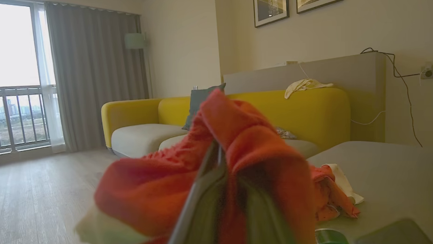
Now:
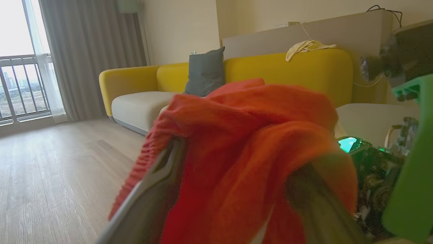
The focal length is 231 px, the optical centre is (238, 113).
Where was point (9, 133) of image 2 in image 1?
[6, 161]
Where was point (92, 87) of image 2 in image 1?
[94, 118]
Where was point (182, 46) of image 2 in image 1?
[185, 80]
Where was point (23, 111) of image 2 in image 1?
[22, 139]
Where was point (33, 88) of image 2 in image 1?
[35, 116]
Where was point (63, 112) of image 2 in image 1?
[62, 142]
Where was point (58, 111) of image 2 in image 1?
[58, 141]
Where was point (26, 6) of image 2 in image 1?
[37, 40]
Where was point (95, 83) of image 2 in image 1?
[97, 114]
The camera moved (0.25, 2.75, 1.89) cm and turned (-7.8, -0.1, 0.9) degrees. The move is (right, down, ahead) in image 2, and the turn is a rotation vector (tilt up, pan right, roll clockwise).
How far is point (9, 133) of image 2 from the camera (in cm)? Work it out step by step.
In image 1: (6, 161)
Lens distortion: too large to triangulate
Depth ≈ 256.5 cm
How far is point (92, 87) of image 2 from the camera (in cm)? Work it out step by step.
In image 1: (94, 118)
Lens distortion: small
With the camera's turn undone = (94, 118) rotated by (7.8, 0.1, -0.9) degrees = (94, 89)
Disparity in x = 94 - 92 = 2 px, too small to triangulate
Depth ≈ 305.0 cm
